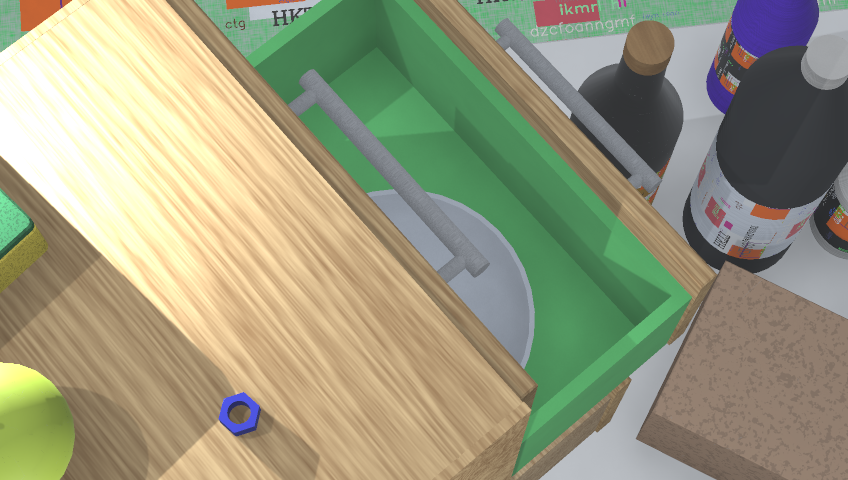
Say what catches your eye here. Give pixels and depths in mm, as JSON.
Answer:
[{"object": "bottle", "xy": [772, 156], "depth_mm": 1092}]

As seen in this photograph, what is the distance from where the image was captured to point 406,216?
1013 mm

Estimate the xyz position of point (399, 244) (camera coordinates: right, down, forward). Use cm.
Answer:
(-1.1, 0.2, 77.3)

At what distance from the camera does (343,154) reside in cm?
105.5

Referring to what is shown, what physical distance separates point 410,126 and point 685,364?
282 millimetres

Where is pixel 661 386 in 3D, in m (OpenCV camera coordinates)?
(0.179, 0.110, 1.270)

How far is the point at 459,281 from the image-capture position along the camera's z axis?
102.0 centimetres

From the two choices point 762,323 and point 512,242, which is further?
point 762,323

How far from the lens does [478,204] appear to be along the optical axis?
1045mm

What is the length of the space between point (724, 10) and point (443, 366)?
56.37 inches

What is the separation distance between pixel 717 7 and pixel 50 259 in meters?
1.46

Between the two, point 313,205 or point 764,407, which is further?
point 764,407

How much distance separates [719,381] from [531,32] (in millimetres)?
964

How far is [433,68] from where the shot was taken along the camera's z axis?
100.9 centimetres

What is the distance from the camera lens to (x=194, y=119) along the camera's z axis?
2.574ft

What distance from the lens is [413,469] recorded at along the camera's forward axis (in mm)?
734

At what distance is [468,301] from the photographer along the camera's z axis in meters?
1.02

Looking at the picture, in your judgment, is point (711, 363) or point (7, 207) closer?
point (7, 207)
